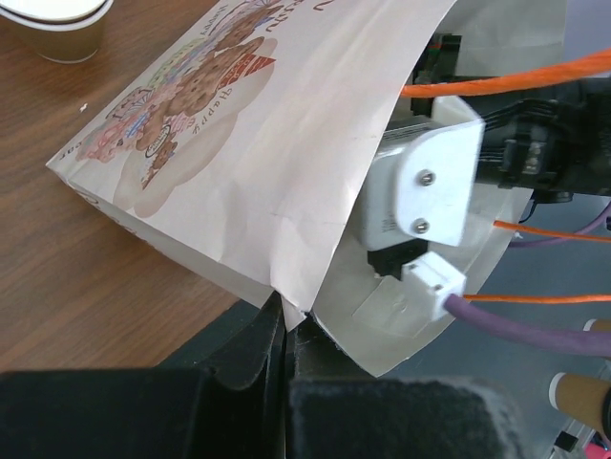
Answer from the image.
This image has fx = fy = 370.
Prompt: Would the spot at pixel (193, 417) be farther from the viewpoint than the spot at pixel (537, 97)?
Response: nope

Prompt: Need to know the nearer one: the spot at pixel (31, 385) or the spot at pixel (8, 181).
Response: Between the spot at pixel (31, 385) and the spot at pixel (8, 181), the one that comes first in depth is the spot at pixel (31, 385).

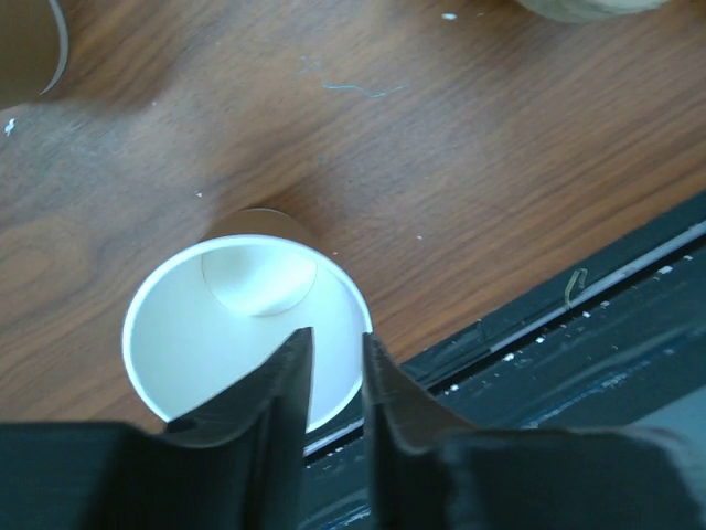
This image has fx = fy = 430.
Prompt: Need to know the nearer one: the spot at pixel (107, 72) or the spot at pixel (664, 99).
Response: Between the spot at pixel (107, 72) and the spot at pixel (664, 99), the one that comes first in depth is the spot at pixel (107, 72).

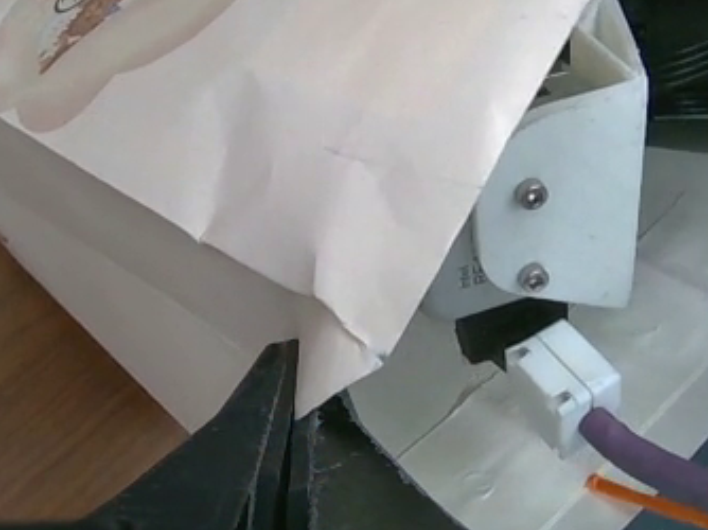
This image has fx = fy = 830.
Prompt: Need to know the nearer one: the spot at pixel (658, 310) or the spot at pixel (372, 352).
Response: Between the spot at pixel (658, 310) and the spot at pixel (372, 352), the one that comes first in depth is the spot at pixel (372, 352).

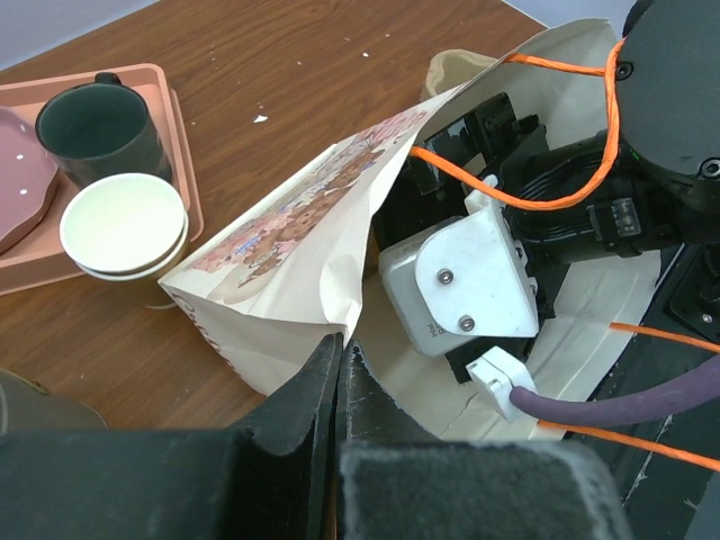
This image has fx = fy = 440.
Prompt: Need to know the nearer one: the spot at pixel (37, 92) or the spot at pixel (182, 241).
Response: Between the spot at pixel (37, 92) and the spot at pixel (182, 241), the one that comes first in depth is the spot at pixel (182, 241).

